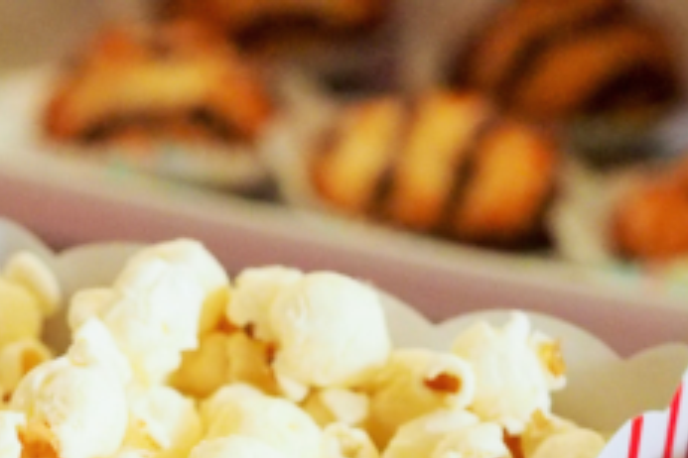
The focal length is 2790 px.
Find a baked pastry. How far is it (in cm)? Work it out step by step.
Pixel: (442, 168)
Opposite edges: (320, 147), (555, 188)
Apparent size = √((555 − 320)² + (188 − 147)²) = 239 px
True size ≈ 4.8 cm
Depth = focal length × true size ÷ apparent size = 2790 × 4.8 ÷ 239 = 56.0 cm
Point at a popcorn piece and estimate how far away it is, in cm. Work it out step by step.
Pixel: (314, 325)
Opposite edges: (236, 292), (385, 358)
Apparent size = √((385 − 236)² + (358 − 292)²) = 163 px
True size ≈ 2.1 cm
Depth = focal length × true size ÷ apparent size = 2790 × 2.1 ÷ 163 = 35.9 cm
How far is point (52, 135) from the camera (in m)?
0.61
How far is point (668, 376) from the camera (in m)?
0.35
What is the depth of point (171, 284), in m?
0.35
